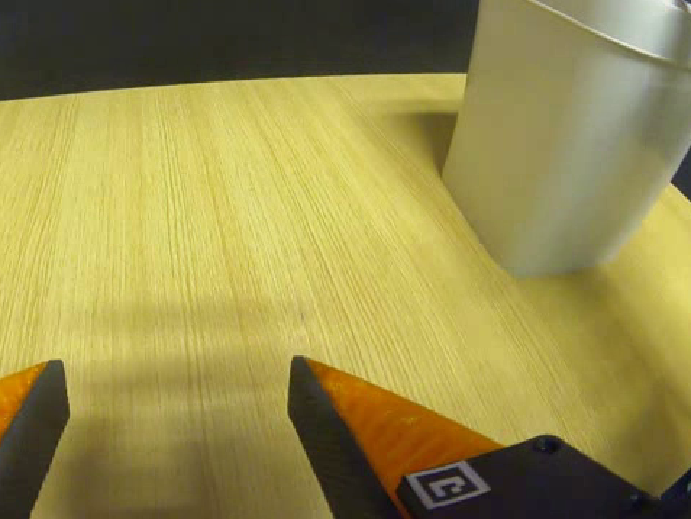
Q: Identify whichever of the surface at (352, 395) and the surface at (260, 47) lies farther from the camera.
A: The surface at (260, 47), I'd say.
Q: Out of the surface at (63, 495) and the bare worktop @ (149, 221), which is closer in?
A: That's the surface at (63, 495).
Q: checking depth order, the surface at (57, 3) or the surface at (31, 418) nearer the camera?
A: The closer one is the surface at (31, 418).
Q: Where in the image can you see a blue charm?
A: No blue charm in view, so I can't say.
